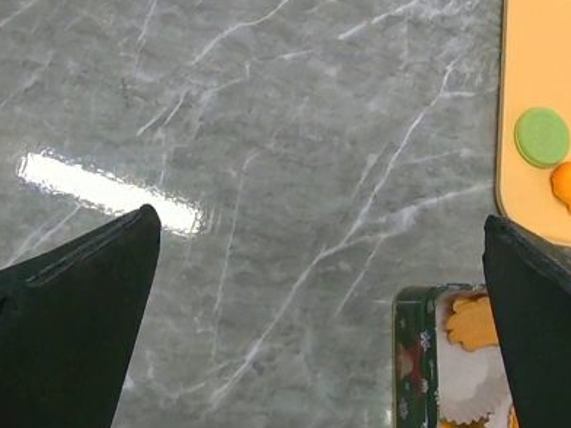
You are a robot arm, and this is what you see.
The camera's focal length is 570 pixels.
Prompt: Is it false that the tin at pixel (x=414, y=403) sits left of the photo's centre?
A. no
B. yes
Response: B. yes

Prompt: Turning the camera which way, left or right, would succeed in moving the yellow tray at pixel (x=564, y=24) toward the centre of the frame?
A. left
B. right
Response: B. right

